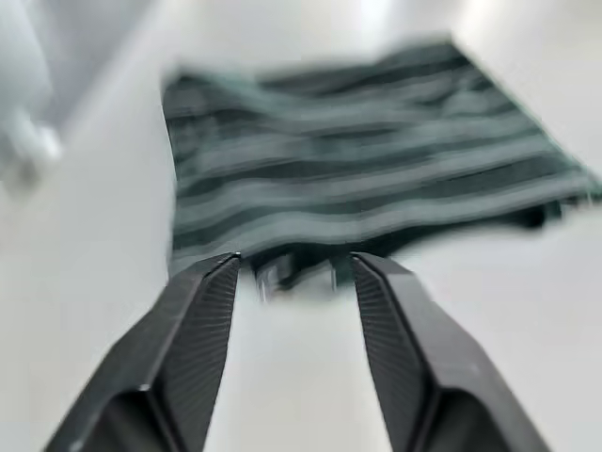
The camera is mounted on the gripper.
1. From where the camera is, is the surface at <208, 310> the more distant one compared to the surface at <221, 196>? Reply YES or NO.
NO
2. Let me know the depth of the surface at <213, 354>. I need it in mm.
The surface at <213, 354> is at a depth of 75 mm.
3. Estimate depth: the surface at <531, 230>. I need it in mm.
Measured from the camera, the surface at <531, 230> is 197 mm away.
